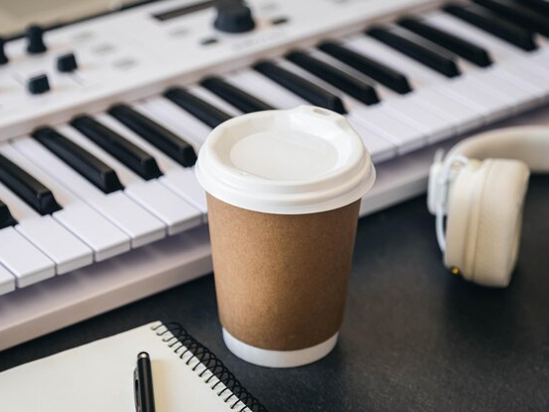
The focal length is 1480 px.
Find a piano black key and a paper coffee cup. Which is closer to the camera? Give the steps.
Piano black key: pixel (335, 77), depth ≈ 97.1 cm
Paper coffee cup: pixel (282, 228), depth ≈ 70.4 cm
Comparison: 70.4 < 97.1
Closer: paper coffee cup
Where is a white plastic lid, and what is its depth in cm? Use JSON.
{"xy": [286, 161], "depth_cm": 71.4}
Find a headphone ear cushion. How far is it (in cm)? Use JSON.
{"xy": [486, 220], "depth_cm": 77.9}
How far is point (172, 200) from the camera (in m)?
0.84
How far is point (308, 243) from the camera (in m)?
0.71
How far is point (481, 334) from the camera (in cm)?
79.2
